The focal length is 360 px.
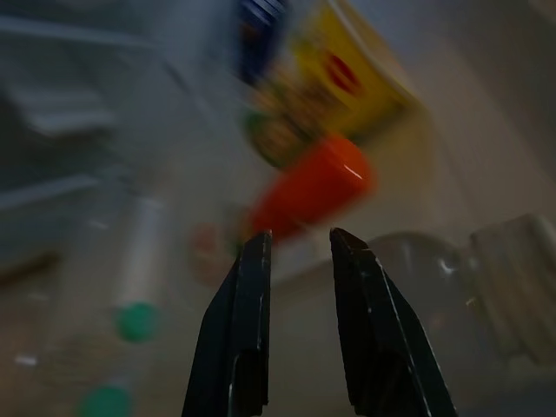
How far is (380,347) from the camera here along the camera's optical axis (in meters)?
0.067

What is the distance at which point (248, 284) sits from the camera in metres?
0.079

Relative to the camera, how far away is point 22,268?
31.98 inches

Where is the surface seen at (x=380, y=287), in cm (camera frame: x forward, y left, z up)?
(7.8, -2.2, -1.8)

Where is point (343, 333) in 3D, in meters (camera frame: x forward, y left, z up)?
(0.084, -0.015, -0.030)

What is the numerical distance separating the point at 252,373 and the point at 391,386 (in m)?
0.027

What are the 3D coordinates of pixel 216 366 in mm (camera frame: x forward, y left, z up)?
(64, 12, -29)

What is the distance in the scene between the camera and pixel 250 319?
0.070 m

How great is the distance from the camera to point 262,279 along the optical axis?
79 millimetres

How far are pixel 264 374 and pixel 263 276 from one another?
0.021 m

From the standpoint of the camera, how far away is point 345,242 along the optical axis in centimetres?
9.4

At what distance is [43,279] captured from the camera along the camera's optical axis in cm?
85.6

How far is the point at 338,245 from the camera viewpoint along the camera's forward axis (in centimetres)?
9.6

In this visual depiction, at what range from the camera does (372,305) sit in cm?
7.4

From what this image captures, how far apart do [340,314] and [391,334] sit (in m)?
0.020
